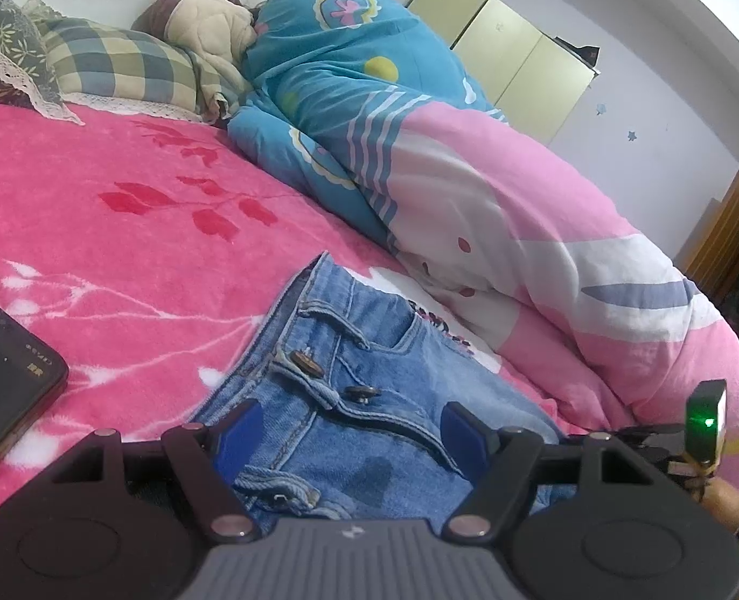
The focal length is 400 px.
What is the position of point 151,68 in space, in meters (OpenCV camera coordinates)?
(-0.302, -0.332, 0.439)

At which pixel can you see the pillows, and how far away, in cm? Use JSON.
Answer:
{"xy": [111, 68], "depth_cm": 37.8}

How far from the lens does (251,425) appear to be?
0.392ft

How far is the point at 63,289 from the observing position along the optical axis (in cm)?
14.3

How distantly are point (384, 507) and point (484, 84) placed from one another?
2.179m

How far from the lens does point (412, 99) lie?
482 millimetres

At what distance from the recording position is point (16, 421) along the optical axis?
0.271 feet

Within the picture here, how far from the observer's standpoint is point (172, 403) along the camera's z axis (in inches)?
5.44

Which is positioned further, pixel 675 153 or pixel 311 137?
pixel 675 153

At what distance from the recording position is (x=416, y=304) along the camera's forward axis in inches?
17.13

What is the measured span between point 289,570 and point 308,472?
0.096 m

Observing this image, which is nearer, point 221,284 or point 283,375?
point 283,375

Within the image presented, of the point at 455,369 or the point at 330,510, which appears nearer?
the point at 330,510

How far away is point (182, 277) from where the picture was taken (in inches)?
8.47

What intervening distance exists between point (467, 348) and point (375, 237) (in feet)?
0.662

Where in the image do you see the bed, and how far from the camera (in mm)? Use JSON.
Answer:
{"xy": [79, 226], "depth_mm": 185}

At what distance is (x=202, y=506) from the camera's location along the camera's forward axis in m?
0.062

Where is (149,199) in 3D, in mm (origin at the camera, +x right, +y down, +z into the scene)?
(-167, -78, 268)

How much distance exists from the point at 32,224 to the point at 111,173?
0.125 m
